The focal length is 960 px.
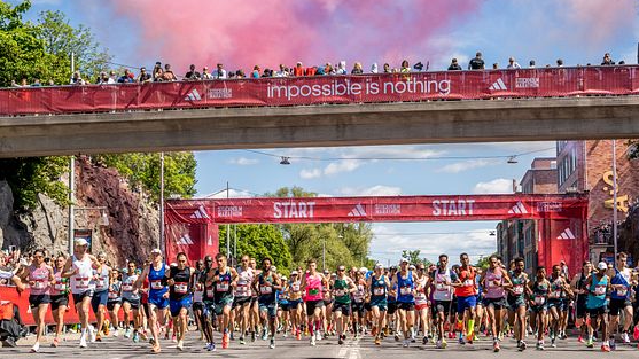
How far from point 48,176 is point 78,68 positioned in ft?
61.9

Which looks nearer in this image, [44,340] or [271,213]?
[44,340]

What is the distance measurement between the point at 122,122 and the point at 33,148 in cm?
420

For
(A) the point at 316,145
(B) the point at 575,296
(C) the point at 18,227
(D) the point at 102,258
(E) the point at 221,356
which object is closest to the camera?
(E) the point at 221,356

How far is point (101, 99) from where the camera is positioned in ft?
114

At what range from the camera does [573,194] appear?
45.9 metres

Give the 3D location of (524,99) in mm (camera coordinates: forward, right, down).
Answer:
(32382, 6978, -2730)

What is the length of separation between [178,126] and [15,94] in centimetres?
609

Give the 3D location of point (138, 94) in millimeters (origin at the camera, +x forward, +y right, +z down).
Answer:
(34741, -6508, -3049)

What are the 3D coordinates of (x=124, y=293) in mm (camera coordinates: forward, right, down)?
(24209, -4895, 2854)

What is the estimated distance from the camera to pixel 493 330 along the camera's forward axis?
20.3 meters

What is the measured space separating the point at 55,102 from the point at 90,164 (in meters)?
23.9

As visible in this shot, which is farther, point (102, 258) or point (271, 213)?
point (271, 213)

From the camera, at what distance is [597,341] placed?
25.7 meters

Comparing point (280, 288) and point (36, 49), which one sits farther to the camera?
point (36, 49)

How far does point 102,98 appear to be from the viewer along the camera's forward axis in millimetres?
34847

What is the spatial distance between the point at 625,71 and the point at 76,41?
4387cm

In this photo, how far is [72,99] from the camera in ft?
115

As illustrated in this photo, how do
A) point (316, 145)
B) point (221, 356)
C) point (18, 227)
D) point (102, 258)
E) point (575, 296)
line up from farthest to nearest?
point (18, 227) > point (316, 145) > point (575, 296) > point (102, 258) > point (221, 356)

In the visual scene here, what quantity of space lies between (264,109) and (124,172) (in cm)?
3181

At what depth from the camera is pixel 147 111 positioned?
34.6 meters

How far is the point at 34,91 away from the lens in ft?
116

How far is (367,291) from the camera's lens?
94.1 feet
